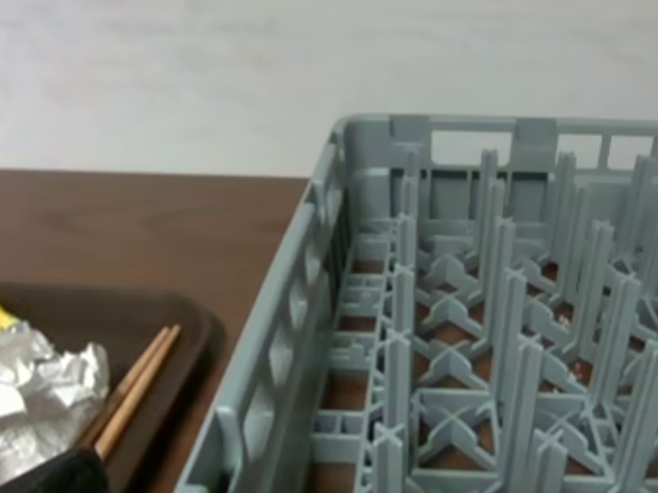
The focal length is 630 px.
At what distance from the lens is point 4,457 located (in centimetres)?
29.2

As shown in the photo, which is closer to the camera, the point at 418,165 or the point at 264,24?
the point at 418,165

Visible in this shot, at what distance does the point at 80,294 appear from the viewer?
0.435 m

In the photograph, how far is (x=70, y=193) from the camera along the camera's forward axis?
62.4 centimetres

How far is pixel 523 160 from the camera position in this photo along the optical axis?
447 millimetres

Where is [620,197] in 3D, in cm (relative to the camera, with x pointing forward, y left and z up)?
(43.3, -21.0, 3.6)

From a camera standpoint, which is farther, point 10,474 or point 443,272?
point 443,272

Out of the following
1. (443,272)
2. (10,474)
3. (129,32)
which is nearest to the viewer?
(10,474)

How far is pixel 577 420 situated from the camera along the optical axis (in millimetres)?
302

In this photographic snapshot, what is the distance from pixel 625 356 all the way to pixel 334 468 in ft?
0.508

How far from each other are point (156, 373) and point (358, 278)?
0.144 m

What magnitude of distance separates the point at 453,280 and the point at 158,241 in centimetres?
24.8

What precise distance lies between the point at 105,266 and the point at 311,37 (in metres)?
0.260

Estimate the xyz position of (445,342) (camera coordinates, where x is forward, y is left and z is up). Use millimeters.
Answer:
(376, -71, -58)

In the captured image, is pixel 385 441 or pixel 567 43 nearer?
pixel 385 441

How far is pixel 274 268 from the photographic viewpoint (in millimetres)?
285

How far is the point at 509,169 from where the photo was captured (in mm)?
450

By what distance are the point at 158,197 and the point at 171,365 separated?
10.49 inches

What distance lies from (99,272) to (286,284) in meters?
0.263

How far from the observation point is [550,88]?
0.545m

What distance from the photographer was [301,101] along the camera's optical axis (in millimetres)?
594

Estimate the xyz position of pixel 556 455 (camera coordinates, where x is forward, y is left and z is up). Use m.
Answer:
(0.197, -0.075, -0.069)

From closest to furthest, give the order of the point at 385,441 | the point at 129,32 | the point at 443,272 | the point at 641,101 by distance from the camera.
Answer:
the point at 385,441, the point at 443,272, the point at 641,101, the point at 129,32
